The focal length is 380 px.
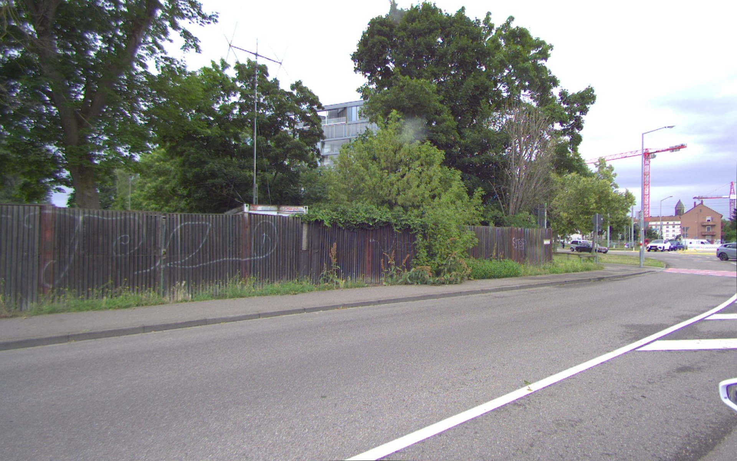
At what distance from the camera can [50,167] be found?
17.3 m

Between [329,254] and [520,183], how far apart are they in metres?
12.2

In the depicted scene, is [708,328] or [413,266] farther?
[413,266]

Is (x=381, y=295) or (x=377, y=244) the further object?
(x=377, y=244)

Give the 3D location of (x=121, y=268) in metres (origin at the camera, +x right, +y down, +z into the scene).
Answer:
(-5.49, 0.74, 8.30)

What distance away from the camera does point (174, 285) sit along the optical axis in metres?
8.91

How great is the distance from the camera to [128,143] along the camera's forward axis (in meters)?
13.2

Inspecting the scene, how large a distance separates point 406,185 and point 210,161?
15808 millimetres

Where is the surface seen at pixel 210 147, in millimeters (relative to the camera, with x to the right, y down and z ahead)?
(-12526, -6453, 29485)

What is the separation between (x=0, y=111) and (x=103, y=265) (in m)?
13.6

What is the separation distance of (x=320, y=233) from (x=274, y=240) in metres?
1.39

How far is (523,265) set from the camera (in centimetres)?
1704

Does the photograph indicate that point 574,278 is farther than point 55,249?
Yes

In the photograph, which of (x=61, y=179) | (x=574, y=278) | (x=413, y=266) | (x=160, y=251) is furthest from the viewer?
(x=61, y=179)

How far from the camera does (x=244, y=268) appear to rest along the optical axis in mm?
9925

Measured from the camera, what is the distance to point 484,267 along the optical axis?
14.6m

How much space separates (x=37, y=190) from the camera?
728 inches

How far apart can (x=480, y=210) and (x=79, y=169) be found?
1662 cm

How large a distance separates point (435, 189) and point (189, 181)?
68.5ft

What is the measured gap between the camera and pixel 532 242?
18.1 m

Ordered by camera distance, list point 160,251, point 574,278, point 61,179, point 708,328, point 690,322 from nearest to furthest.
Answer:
point 708,328, point 690,322, point 160,251, point 574,278, point 61,179

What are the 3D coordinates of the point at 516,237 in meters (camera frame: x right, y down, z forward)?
(6.67, 0.22, 17.37)

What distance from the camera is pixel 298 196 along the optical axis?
3279 cm
